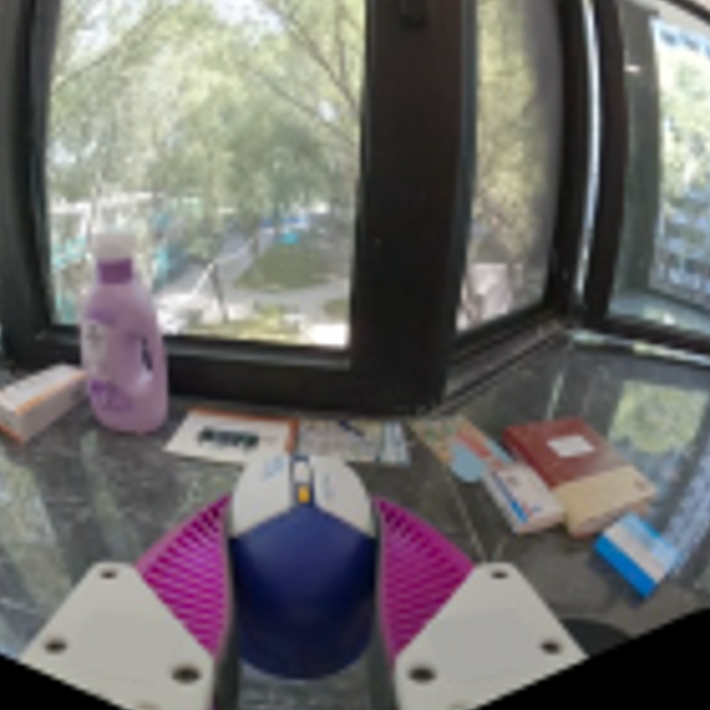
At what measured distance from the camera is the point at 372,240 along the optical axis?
0.561 metres

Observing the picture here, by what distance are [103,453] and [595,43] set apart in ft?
4.779

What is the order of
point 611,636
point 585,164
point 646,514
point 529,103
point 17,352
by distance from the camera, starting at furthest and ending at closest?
point 585,164 > point 529,103 > point 17,352 > point 646,514 > point 611,636

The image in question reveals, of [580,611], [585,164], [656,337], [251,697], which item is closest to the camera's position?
[251,697]

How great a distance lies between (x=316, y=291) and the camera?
0.647 meters

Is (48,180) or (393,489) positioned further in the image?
(48,180)

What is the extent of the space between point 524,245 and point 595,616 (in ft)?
2.645

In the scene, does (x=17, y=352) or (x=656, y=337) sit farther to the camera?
(x=656, y=337)

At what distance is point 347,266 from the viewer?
0.629m

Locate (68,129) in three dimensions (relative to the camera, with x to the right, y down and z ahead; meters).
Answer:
(-0.446, -0.361, 0.528)

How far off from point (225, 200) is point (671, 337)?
1.258m

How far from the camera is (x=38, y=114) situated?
1.620 feet

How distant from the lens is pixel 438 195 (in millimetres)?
539

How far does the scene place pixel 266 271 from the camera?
0.635 metres

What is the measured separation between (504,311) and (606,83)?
72.4cm

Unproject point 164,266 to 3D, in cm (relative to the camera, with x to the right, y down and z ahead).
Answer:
(-29.0, -13.7, 62.9)

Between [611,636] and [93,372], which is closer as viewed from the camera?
[611,636]

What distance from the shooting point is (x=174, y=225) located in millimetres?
605

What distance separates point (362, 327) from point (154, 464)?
0.332 meters

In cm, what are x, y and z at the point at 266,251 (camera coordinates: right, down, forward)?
(-12.7, -15.1, 62.3)

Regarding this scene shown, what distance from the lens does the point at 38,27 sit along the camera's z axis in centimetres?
41.2

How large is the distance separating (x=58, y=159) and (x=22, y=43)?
0.228 metres

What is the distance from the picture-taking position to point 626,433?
26.41 inches
